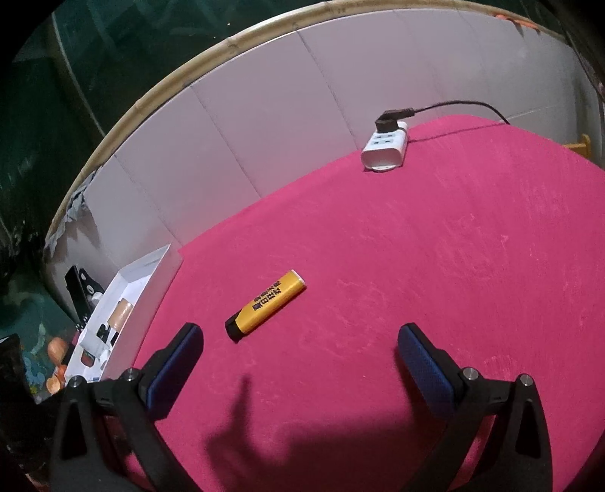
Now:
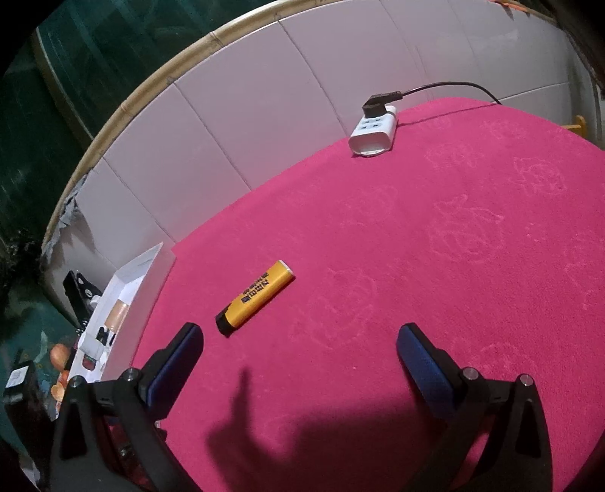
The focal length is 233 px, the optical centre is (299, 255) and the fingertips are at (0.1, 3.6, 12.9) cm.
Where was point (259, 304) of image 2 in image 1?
[270, 312]
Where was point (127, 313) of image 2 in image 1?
[131, 312]
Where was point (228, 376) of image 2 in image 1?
[233, 380]
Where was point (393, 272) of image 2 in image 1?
[402, 286]
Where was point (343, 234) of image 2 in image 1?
[354, 246]
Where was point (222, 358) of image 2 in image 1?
[228, 362]
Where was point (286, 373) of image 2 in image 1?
[296, 380]
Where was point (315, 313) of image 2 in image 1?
[326, 322]
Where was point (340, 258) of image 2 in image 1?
[351, 270]
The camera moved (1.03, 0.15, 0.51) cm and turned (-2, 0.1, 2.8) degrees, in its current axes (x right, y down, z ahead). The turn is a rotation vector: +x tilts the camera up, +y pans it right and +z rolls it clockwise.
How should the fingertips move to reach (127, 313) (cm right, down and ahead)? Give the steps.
Same point in image 1: (131, 312)
Lens distortion: too large to triangulate
Depth by eye: about 24.8 cm
Right of the camera: about -23.6 cm
Down from the camera: about 7.9 cm
From the fingertips = (right, down, depth) - fingertips = (-23.6, 7.9, 24.8) - (0.1, 3.6, 12.9) = (-23.7, 4.3, 11.9) cm
Between the fingers? no
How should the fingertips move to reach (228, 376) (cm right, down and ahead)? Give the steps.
Same point in image 1: (233, 380)
Lens distortion: too large to triangulate
Depth by eye: about 15.5 cm
Right of the camera: about -5.5 cm
Down from the camera: about 9.3 cm
From the fingertips = (right, down, depth) - fingertips = (-5.5, 9.3, 15.5) - (0.1, 3.6, 12.9) = (-5.6, 5.7, 2.6) cm
Between the fingers? no
